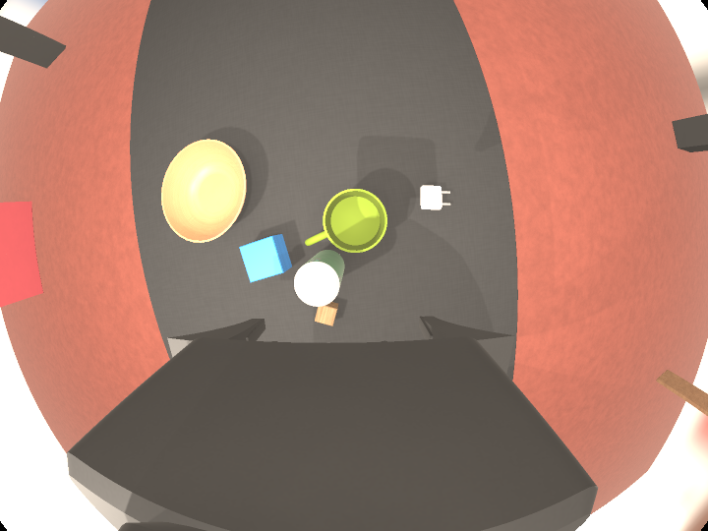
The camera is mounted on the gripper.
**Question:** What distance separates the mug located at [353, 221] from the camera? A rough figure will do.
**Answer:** 42 centimeters

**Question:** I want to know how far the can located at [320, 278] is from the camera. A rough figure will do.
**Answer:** 30 centimeters

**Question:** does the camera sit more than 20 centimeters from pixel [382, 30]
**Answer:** yes

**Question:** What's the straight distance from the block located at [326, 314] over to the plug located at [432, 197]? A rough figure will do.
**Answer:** 24 centimeters

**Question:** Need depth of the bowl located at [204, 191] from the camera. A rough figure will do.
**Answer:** 41 centimeters

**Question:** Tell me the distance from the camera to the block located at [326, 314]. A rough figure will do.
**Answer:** 42 centimeters

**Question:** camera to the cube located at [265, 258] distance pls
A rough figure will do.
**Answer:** 38 centimeters

